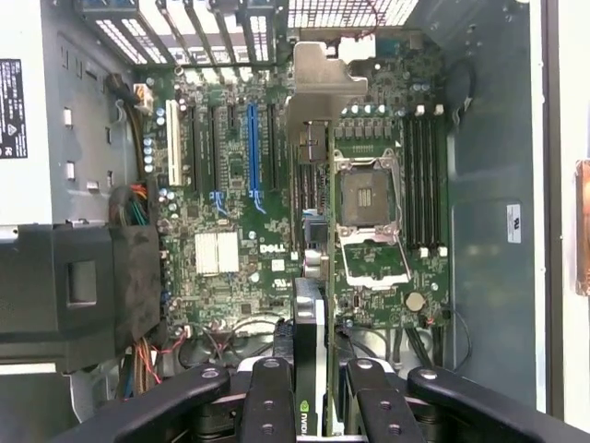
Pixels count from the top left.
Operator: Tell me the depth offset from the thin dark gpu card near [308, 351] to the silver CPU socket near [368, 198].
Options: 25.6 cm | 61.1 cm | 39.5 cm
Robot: 25.6 cm
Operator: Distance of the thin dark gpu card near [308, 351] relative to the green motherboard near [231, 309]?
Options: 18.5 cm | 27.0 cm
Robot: 27.0 cm
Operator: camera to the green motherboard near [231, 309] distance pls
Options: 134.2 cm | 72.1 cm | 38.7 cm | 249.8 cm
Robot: 38.7 cm
